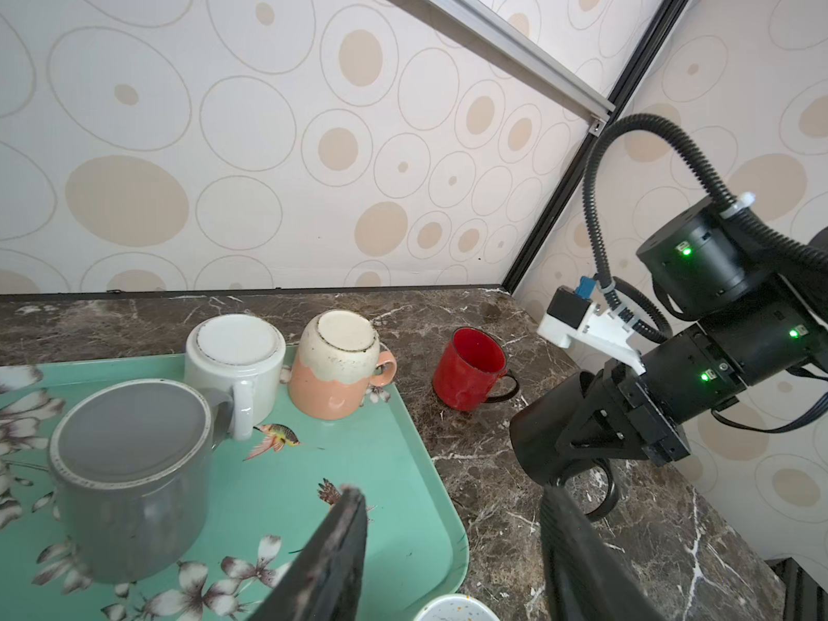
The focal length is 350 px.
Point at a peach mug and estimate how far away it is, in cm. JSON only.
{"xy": [338, 354], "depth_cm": 36.2}
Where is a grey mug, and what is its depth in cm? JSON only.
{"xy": [131, 443], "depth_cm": 21.0}
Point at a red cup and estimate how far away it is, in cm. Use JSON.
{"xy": [469, 371], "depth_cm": 46.5}
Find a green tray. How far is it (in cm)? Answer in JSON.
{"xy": [266, 503], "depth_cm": 31.7}
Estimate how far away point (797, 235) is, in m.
0.561
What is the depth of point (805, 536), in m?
0.573
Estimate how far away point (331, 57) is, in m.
0.424
